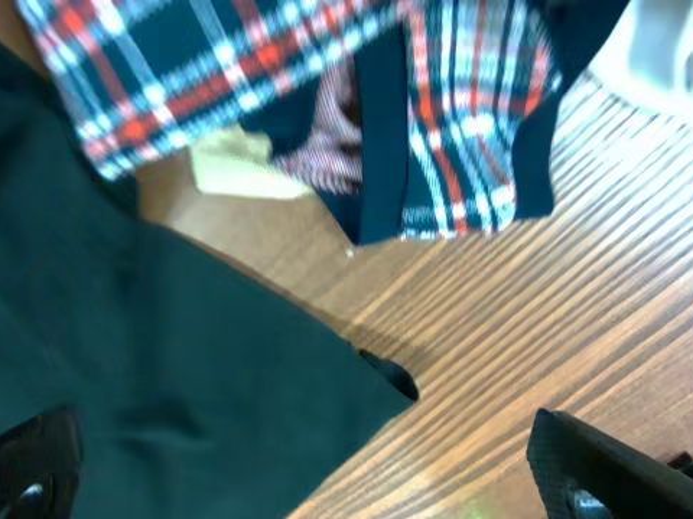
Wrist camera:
The horizontal direction the plaid shirt at (168, 65) must move in the image to reach the dark fabric at (42, 304) is left.
toward the plaid shirt at (168, 65), the camera-relative depth direction for the dark fabric at (42, 304): closer
the on-screen vertical direction for getting the dark fabric at (42, 304) to the plaid shirt at (168, 65) is up
